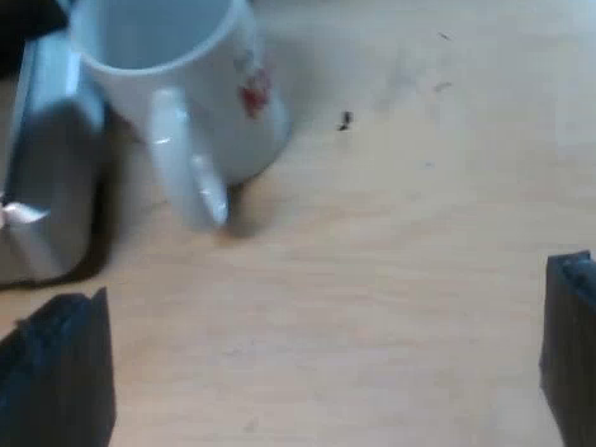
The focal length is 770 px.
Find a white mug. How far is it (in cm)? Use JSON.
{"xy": [162, 31], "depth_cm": 39.6}
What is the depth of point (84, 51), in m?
0.346
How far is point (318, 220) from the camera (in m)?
0.381
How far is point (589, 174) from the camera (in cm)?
36.7
